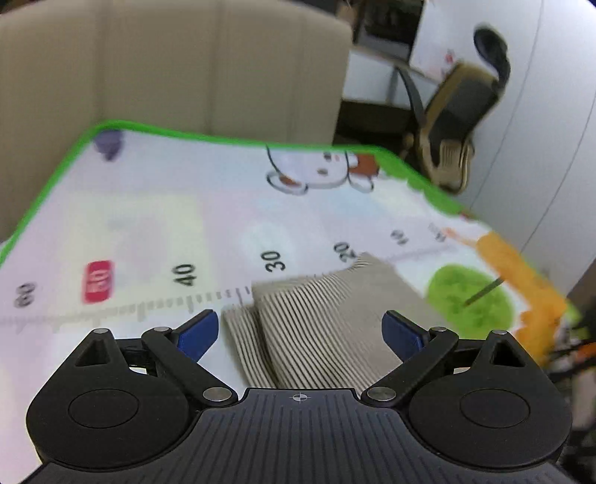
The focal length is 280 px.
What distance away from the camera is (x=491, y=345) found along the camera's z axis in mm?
72

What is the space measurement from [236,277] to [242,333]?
0.08m

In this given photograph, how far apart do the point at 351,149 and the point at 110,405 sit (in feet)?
1.87

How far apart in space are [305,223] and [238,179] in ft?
0.41

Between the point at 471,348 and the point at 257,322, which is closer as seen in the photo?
the point at 471,348

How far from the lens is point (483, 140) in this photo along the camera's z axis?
104.0 centimetres

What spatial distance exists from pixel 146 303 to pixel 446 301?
344 mm

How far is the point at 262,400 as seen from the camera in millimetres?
60

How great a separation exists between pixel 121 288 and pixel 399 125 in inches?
36.92

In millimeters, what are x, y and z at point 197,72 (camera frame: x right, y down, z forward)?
(-152, -258, 339)

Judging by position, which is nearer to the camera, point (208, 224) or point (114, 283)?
point (114, 283)

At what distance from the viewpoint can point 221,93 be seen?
1.269 ft

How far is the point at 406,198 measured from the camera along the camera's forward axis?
1.637 feet

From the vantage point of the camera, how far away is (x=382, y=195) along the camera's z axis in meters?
0.49

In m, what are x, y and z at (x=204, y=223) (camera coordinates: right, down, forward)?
(-0.118, -0.027, 0.334)

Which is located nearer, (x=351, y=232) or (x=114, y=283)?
(x=114, y=283)

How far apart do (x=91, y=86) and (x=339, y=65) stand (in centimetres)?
48.6

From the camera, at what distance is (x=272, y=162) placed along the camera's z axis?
1.500 ft

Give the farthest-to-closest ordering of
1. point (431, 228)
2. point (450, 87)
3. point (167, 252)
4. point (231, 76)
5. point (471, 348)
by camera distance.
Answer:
1. point (450, 87)
2. point (431, 228)
3. point (231, 76)
4. point (167, 252)
5. point (471, 348)

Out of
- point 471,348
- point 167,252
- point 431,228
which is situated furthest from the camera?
point 431,228

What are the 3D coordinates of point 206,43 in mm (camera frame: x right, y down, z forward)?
(-137, -299, 317)

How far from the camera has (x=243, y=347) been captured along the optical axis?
8.51 inches

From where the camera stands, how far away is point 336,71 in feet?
1.71
